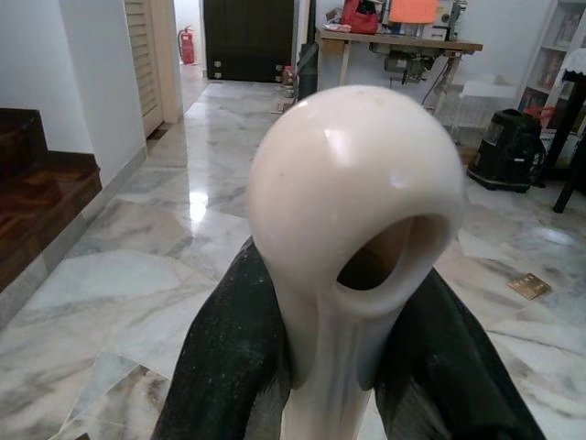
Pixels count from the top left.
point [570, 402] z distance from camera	98 centimeters
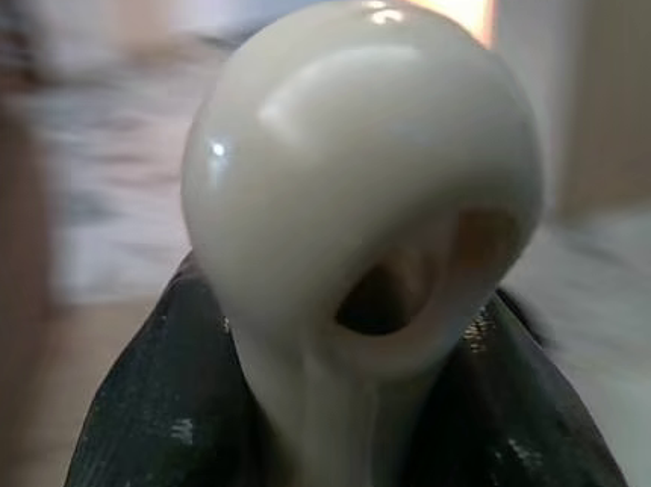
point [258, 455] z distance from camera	7 centimeters
